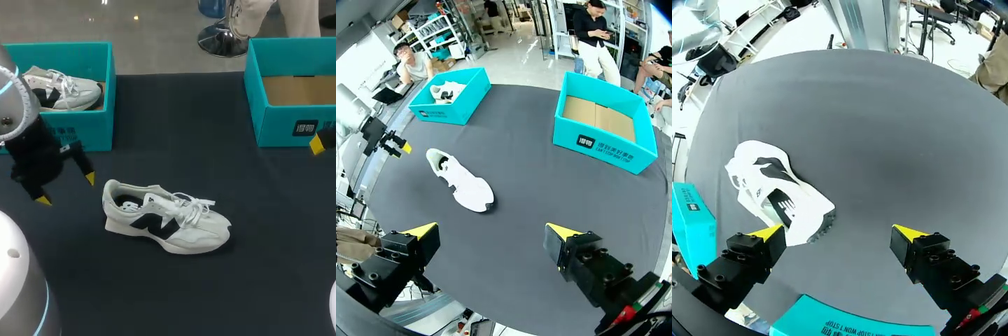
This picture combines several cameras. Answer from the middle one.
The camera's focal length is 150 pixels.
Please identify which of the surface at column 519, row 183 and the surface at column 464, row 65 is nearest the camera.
surface at column 519, row 183
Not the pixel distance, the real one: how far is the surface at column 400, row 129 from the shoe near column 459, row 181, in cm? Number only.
73.5
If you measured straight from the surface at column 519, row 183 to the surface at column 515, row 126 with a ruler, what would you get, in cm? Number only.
23.6
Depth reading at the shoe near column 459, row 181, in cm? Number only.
45.8
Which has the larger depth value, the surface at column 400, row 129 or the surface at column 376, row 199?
surface at column 400, row 129
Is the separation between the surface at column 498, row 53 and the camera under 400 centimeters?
Yes
